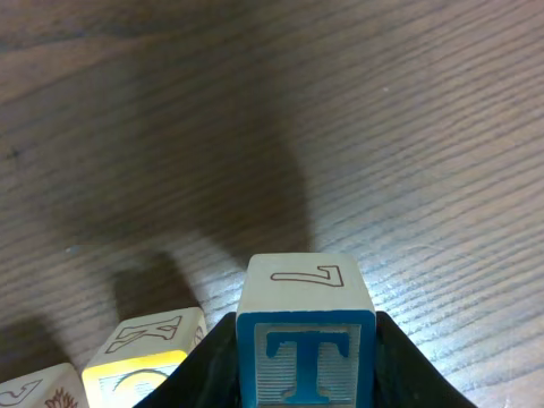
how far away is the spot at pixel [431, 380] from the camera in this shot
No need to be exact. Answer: Approx. 61mm
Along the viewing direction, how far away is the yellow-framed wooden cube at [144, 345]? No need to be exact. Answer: Approx. 113mm
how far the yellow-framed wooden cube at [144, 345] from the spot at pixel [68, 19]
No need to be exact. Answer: Approx. 105mm
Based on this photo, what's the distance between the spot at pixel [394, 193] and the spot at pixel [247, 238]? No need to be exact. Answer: Approx. 56mm
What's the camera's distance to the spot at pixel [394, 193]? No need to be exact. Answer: Approx. 132mm
